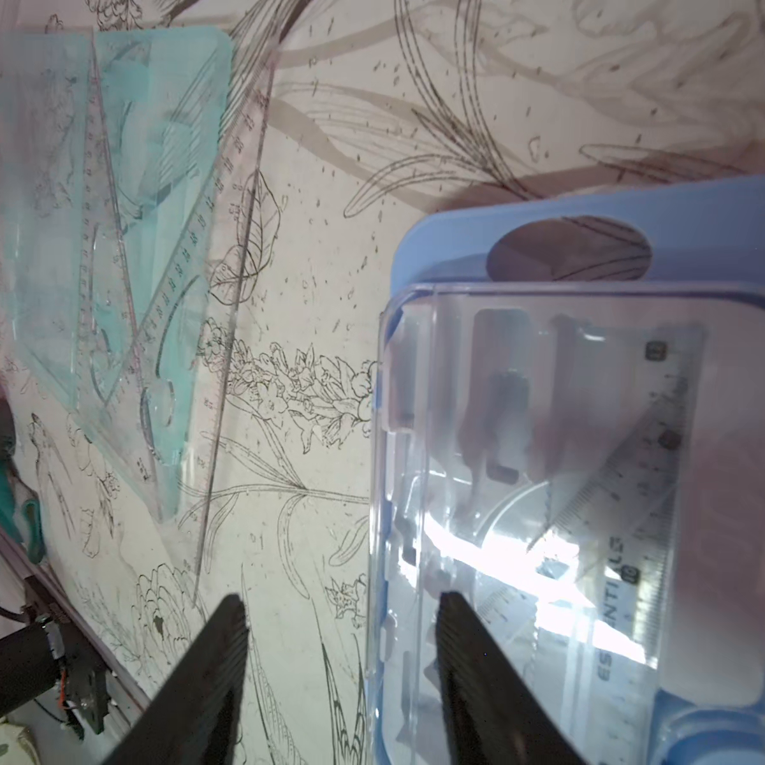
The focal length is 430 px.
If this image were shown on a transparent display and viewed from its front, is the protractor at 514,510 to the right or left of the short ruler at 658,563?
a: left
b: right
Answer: a
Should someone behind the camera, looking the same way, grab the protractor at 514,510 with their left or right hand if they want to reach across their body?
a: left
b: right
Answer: a
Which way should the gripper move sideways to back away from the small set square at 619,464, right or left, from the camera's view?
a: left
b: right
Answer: a
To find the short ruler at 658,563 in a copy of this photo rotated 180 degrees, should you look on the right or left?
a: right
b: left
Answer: b
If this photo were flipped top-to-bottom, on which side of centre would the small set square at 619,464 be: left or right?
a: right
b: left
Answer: a
